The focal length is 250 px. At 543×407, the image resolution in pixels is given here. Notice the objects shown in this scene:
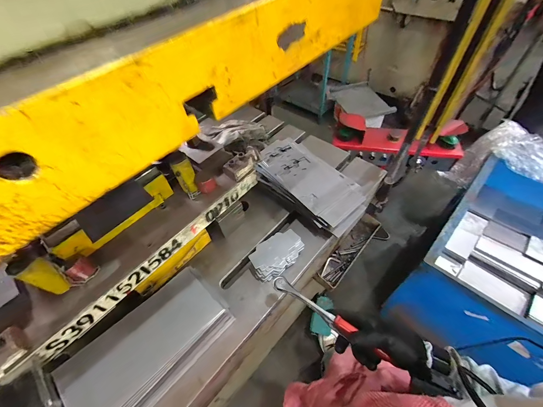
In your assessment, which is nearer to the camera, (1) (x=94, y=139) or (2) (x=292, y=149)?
(1) (x=94, y=139)

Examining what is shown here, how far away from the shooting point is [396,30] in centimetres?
212.1

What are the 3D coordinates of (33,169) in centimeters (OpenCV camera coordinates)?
(-17.0, -2.4, 17.4)

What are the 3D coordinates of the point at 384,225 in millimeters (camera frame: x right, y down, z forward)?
(864, 165, 1896)

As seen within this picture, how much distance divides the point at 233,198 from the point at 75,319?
1.213 feet

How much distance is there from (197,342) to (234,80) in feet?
1.594

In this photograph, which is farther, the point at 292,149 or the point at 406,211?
the point at 406,211

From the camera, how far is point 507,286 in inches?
45.40

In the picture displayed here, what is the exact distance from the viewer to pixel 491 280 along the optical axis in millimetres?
1187

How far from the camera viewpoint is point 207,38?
216mm

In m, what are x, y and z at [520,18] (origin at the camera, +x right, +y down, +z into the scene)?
(1.485, -1.106, 1.466)

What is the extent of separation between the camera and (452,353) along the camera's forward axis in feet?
1.227

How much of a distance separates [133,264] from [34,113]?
0.421 meters

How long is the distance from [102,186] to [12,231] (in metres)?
0.066

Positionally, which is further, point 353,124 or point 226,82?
point 353,124

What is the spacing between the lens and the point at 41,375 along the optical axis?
15.07 inches

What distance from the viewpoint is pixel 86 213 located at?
1.367ft

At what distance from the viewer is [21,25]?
181mm

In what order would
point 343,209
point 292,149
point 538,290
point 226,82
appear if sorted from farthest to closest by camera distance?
point 538,290 → point 292,149 → point 343,209 → point 226,82

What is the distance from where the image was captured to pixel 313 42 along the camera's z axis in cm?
32.8

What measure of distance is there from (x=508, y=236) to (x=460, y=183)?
0.333 meters

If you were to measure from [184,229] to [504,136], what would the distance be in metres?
1.570

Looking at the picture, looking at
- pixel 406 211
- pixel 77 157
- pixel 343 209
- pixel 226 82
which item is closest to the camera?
pixel 77 157
